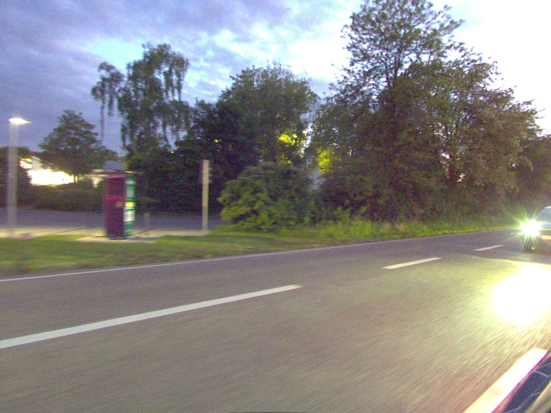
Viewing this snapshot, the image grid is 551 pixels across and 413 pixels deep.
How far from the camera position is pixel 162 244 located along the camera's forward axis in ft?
36.4

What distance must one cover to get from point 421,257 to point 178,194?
2232 cm

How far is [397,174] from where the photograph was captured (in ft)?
80.0

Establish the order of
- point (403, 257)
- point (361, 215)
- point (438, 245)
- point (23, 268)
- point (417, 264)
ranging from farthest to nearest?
point (361, 215) → point (438, 245) → point (403, 257) → point (417, 264) → point (23, 268)

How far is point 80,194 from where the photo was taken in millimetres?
27732

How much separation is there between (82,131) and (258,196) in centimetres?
3178

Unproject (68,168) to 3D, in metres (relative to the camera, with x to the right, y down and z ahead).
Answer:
(-23.43, -4.18, 38.19)

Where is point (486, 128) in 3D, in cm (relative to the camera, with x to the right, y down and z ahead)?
(1836, -659, 3002)

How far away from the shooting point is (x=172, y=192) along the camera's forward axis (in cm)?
2861

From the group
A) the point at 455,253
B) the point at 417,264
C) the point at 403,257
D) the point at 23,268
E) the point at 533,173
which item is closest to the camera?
the point at 23,268

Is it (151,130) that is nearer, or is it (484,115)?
(484,115)

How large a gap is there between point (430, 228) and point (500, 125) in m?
12.0

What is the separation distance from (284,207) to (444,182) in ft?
64.9

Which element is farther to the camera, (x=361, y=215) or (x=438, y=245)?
(x=361, y=215)

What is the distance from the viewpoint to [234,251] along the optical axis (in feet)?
34.2

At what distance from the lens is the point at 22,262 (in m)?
7.52

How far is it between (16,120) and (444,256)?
14.1m

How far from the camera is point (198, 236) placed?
1330cm

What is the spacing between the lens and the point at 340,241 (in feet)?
46.4

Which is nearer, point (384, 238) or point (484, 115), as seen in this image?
point (384, 238)

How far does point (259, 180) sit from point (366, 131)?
1282cm

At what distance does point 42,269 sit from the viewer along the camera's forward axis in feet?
23.4

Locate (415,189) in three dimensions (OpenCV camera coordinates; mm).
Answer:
(11005, -1310, 27076)
